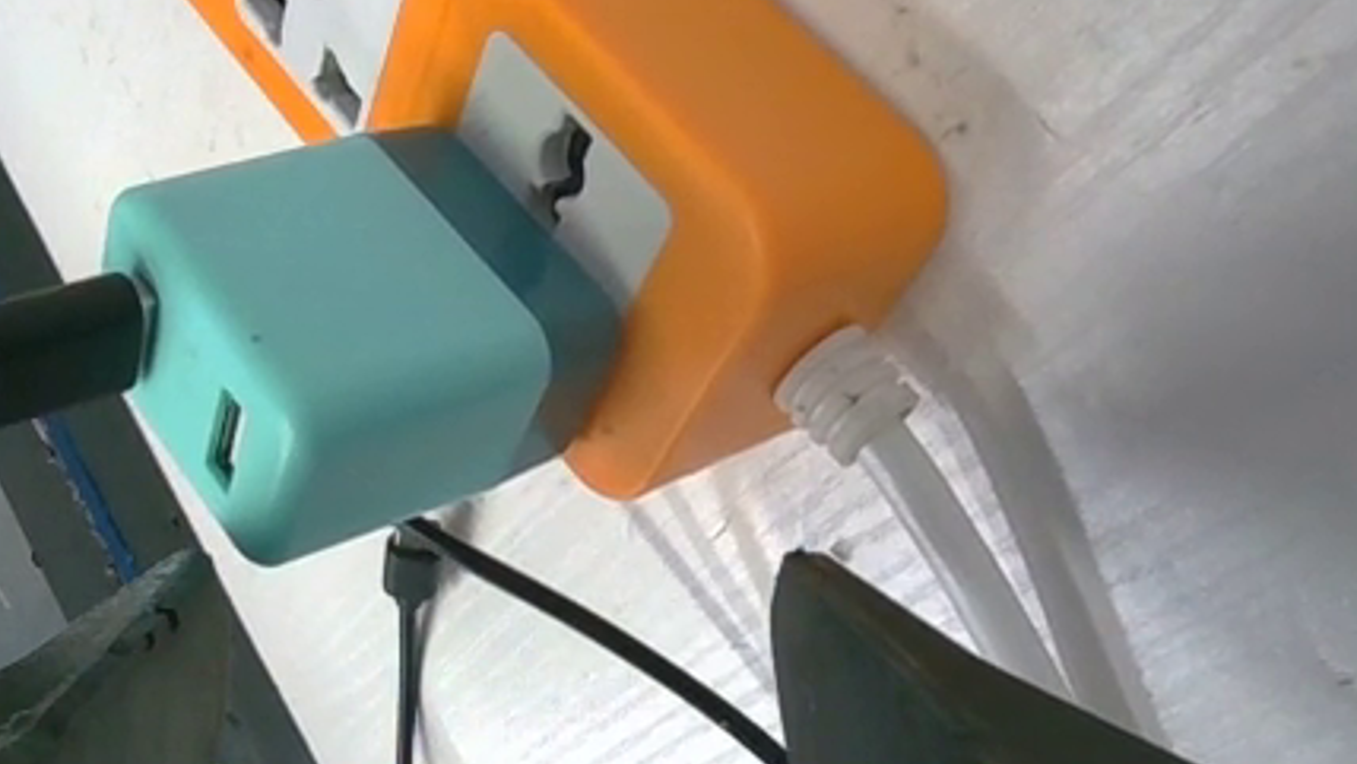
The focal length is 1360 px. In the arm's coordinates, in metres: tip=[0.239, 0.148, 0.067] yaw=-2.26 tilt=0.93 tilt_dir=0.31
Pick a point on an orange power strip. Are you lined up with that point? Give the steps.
Orange power strip: pixel (597, 30)
Where the gripper would land if lowered straight down: (626, 503)
Gap right in the image ≈ -0.009 m
Gap up in the image ≈ 0.053 m
Image right, in the arm's axes = (cos(yaw), sin(yaw)) = (cos(-2.26), sin(-2.26)) = (-0.636, -0.772)
Image up, in the arm's axes = (-sin(yaw), cos(yaw)) = (0.772, -0.636)
Move = gap right * image right + gap up * image up = -0.009 * (-0.636, -0.772) + 0.053 * (0.772, -0.636) = (0.047, -0.027) m
New position = tip + move = (0.239, 0.148) + (0.047, -0.027) = (0.286, 0.121) m
Distance to move = sqrt(0.047^2 + (-0.027)^2) = 0.054 m
Lined up (within 0.02 m)? 0.054 >= 0.02, so no
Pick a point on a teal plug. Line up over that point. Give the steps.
Teal plug: pixel (356, 328)
Where the gripper would land if lowered straight down: (626, 503)
Gap right in the image ≈ -0.010 m
Gap up in the image ≈ 0.027 m
Image right, in the arm's axes = (cos(yaw), sin(yaw)) = (cos(-2.26), sin(-2.26)) = (-0.636, -0.772)
Image up, in the arm's axes = (-sin(yaw), cos(yaw)) = (0.772, -0.636)
Move = gap right * image right + gap up * image up = -0.010 * (-0.636, -0.772) + 0.027 * (0.772, -0.636) = (0.027, -0.009) m
New position = tip + move = (0.239, 0.148) + (0.027, -0.009) = (0.266, 0.139) m
Distance to move = sqrt(0.027^2 + (-0.009)^2) = 0.028 m
Lined up already (within 0.02 m)? 0.028 >= 0.02, so no
